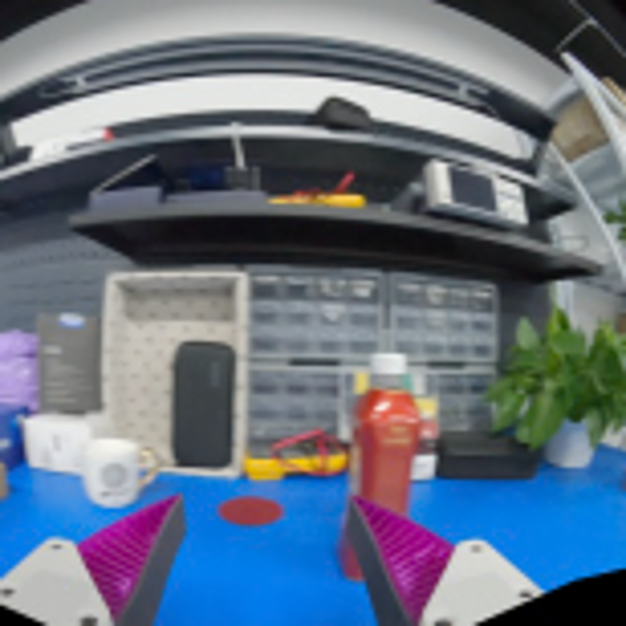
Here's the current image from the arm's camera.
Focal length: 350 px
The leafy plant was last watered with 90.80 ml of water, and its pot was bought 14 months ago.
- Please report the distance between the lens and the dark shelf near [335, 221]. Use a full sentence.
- From the viewpoint of this photo, the dark shelf near [335, 221] is 59.8 cm away.
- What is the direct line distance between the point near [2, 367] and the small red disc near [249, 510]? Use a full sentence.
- Measured in 3D, the distance from the point near [2, 367] to the small red disc near [249, 510] is 59.3 cm.
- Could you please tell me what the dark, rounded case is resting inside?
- It is resting inside a pale, upright bin with a pattern of small dark marks.
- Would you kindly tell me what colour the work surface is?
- The work surface is bright blue.
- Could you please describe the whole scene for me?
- A gripper with magenta ribbed fingers reaches over a tabletop holding a red bottle with a white cap, a white mug and a leafy plant. Behind them are clear-fronted drawers and a pale bin with a dark case in it. Dark shelves above hold a few more items, including a pale device with a dark screen.
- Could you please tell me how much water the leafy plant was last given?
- The leafy plant was last given 90.80 ml of water.
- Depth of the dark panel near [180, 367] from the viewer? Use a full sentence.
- The scene depth at the dark panel near [180, 367] is 56.5 cm.
